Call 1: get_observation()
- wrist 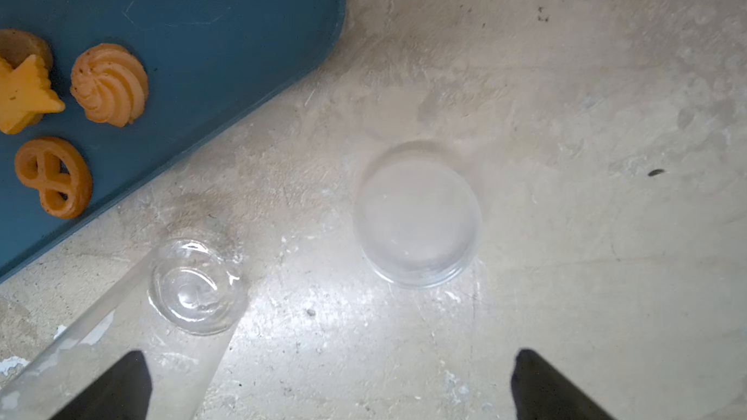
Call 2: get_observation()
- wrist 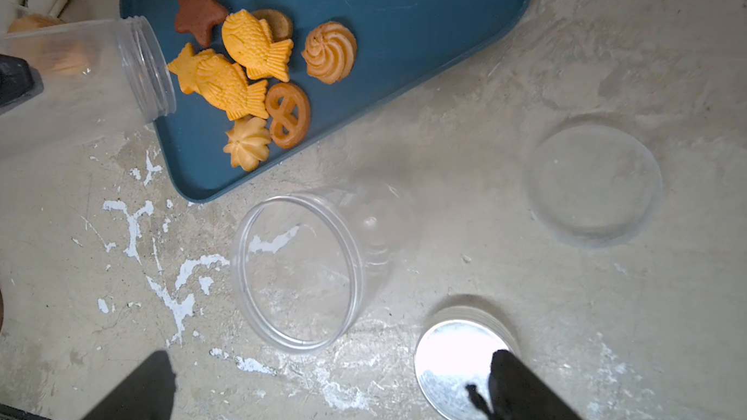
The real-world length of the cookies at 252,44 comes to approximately 6 cm.
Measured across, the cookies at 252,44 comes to 3 cm.
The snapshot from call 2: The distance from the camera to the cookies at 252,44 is 27 cm.
